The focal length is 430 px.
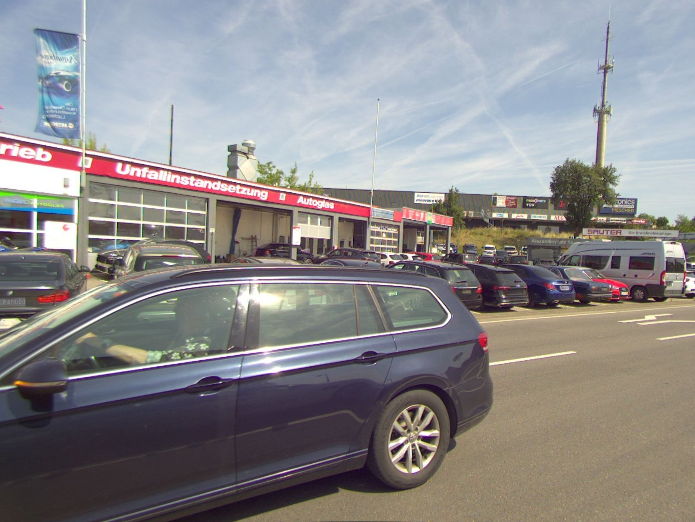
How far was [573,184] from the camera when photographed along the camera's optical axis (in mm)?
63079

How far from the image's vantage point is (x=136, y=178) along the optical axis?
1851 cm

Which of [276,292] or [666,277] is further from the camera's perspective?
[666,277]

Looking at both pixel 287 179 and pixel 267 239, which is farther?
pixel 287 179

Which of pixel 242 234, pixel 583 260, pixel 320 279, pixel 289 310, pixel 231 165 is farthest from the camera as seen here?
pixel 231 165

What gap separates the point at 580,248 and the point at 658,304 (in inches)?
227

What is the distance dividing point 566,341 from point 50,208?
57.5ft

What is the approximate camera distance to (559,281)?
14684 millimetres

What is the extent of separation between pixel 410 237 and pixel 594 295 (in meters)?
29.3

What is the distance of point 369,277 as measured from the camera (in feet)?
9.80

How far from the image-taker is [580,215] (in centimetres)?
6632

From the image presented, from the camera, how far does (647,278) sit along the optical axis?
60.4ft

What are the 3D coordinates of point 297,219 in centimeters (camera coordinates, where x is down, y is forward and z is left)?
(-283, 3058, 352)

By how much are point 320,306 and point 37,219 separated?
17.8 m

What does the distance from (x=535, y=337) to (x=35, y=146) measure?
17.3m

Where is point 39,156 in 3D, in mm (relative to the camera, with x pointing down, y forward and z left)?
(-3575, 15735, 11012)

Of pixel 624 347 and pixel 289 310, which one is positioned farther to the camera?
pixel 624 347

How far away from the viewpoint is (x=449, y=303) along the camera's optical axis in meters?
3.29

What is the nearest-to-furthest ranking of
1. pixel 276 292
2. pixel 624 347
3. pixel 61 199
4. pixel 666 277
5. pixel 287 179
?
pixel 276 292
pixel 624 347
pixel 61 199
pixel 666 277
pixel 287 179

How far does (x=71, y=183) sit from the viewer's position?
16573 millimetres

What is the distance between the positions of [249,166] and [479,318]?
1487 inches

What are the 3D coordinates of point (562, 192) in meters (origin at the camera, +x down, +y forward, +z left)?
(-9.96, 63.29, -32.38)

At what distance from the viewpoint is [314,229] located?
90.2 feet
